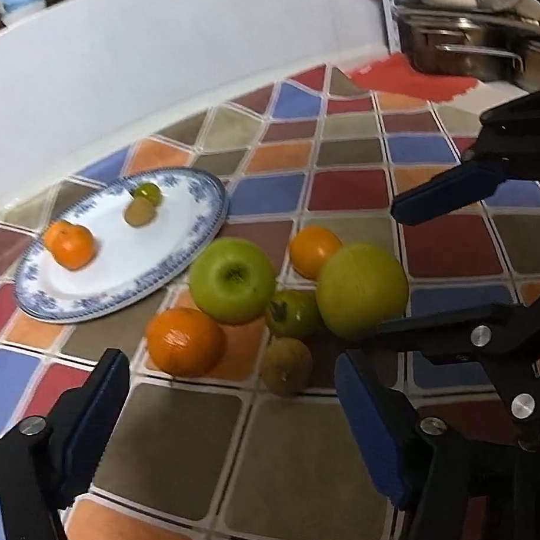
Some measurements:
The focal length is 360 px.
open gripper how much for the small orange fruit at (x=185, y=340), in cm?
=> Probably around 4.2 cm.
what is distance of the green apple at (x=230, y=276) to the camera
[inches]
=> Depth: 7.7 in.
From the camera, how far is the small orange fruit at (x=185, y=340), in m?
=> Its depth is about 0.178 m.
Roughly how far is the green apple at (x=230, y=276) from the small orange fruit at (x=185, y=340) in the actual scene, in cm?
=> That's roughly 4.2 cm.
